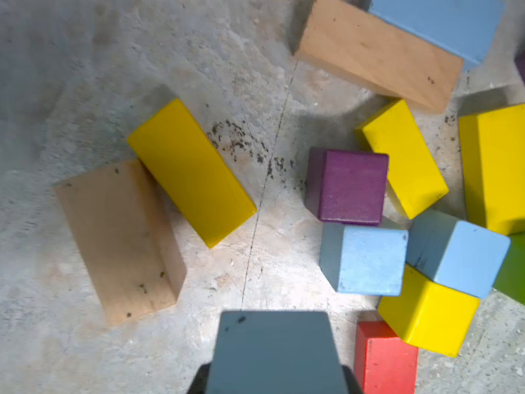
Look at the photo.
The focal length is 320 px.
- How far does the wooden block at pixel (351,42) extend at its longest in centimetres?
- 7.5 cm
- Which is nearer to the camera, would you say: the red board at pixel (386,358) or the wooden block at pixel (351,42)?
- The wooden block
